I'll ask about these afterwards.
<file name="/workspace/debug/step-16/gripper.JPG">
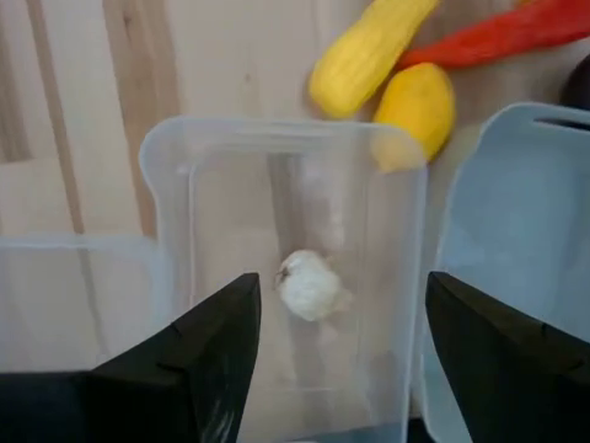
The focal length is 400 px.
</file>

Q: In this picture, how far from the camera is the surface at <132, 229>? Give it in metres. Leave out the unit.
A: 0.27
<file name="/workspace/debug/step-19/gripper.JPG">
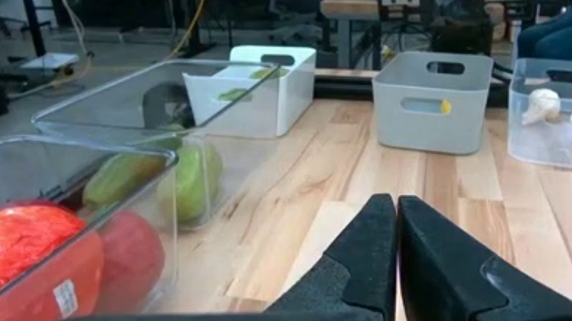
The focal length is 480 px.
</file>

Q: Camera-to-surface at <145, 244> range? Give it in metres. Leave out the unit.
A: 0.34
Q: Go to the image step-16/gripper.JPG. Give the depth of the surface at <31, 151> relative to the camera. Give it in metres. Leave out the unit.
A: 0.26
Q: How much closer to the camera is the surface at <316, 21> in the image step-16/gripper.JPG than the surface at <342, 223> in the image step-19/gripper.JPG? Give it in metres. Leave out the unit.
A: 0.17
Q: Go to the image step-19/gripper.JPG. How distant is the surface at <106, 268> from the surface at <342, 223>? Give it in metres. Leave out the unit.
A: 0.21
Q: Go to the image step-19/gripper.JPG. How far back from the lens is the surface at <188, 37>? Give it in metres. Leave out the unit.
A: 4.12
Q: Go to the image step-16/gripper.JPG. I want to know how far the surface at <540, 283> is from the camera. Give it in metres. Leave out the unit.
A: 0.30
